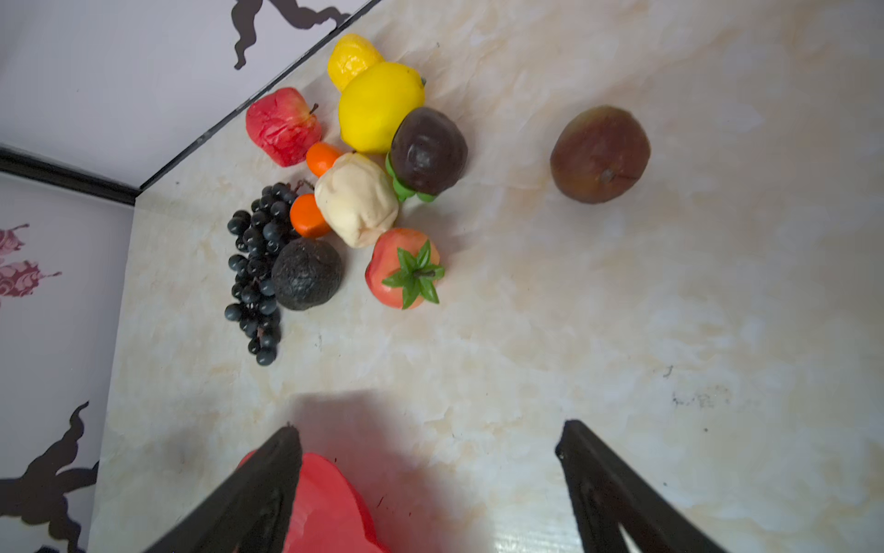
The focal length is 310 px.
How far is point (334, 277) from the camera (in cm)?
28.4
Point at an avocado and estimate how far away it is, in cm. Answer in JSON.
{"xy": [308, 267], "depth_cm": 26.9}
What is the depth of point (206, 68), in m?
0.46
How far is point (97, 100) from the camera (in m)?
0.49
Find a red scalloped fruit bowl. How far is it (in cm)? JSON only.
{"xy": [329, 525], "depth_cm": 27.0}
